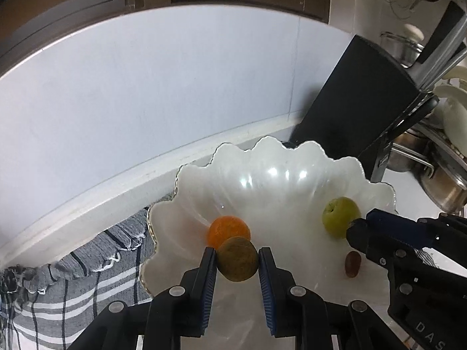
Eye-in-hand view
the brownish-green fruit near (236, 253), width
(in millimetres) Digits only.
23

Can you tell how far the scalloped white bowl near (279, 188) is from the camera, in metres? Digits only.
0.269

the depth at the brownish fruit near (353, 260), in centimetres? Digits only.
19.7

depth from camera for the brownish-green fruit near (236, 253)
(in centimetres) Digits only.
10.9

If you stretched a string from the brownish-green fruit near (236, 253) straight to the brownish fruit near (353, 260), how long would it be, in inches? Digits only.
6.4

